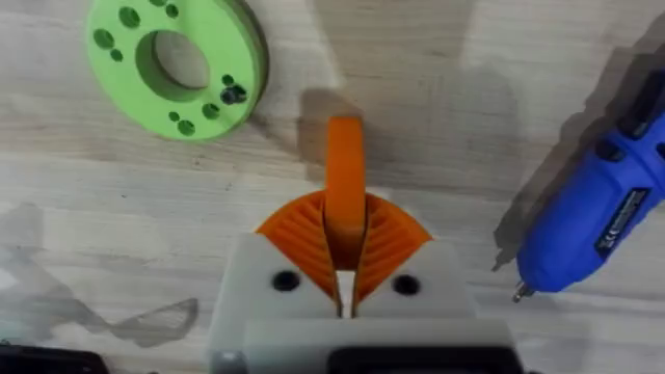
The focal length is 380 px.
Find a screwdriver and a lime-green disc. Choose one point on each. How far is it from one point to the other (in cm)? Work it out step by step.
Screwdriver: at (613, 190), depth ≈ 20.6 cm
Lime-green disc: at (181, 112), depth ≈ 21.0 cm
Difference across the image ≈ 24.0 cm
Depth difference = 21.0 − 20.6 = 0.4 cm
Total distance = √(difference across the image² + depth difference²) = √(24.0² + 0.4²) = 24.0 cm
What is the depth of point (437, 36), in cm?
20.2
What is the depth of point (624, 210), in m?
0.209
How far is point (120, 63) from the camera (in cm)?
19.6
